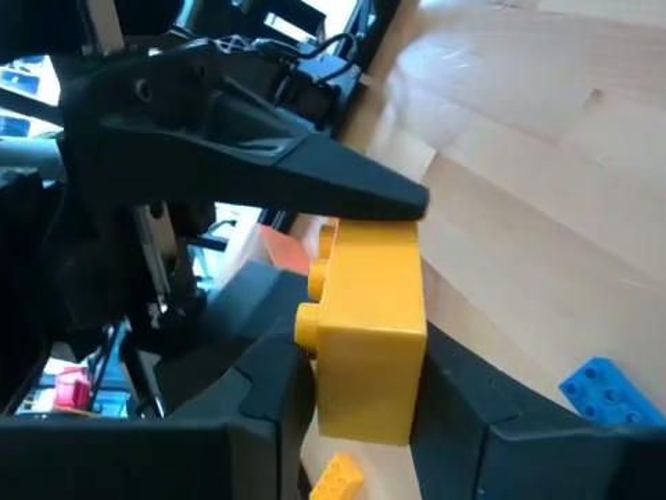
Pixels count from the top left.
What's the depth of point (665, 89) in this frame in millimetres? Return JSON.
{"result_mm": 304}
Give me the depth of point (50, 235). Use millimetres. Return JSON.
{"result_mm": 130}
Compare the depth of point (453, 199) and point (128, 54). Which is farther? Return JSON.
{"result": "point (453, 199)"}
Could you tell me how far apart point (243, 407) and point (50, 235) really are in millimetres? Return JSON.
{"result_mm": 103}
